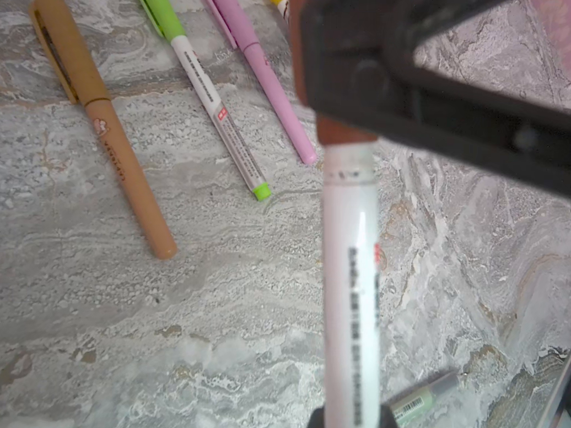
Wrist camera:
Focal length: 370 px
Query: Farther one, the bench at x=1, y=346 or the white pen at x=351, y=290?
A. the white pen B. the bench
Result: B
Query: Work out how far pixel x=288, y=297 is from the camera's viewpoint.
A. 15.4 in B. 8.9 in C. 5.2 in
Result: B
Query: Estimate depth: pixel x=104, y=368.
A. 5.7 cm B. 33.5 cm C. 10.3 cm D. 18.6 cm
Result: D
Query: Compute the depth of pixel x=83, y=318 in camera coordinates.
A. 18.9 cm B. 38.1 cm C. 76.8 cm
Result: A
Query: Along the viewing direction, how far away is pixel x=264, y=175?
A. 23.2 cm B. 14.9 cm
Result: A
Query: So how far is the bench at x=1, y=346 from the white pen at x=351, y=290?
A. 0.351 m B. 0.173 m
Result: B
